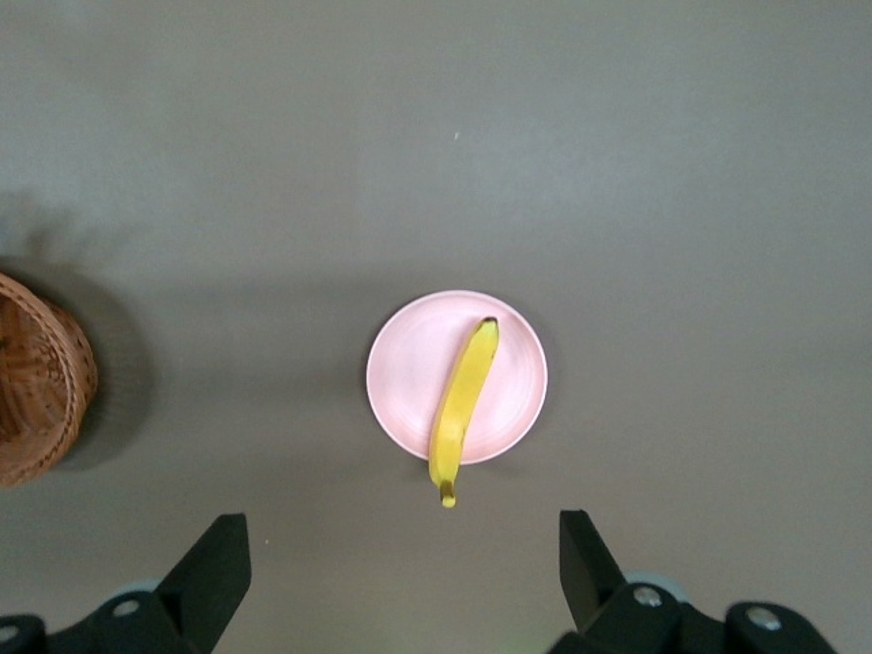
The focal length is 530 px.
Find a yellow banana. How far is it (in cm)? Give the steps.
Position in the image: (470, 371)
Edges: (438, 487), (483, 320)
Size in the image = sqrt((483 - 438)**2 + (487 - 320)**2) = 173 px
Actual size ~ 19.3 cm
Distance from the camera = focal length * actual size / size in the image = 530 * 19.3 / 173 = 59.1 cm
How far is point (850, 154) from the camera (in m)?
0.54
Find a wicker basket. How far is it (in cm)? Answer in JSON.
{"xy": [37, 443], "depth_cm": 58.4}
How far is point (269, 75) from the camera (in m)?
0.54
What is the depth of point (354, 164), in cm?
55.6
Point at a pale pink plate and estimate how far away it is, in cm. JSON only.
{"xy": [416, 348], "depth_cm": 58.7}
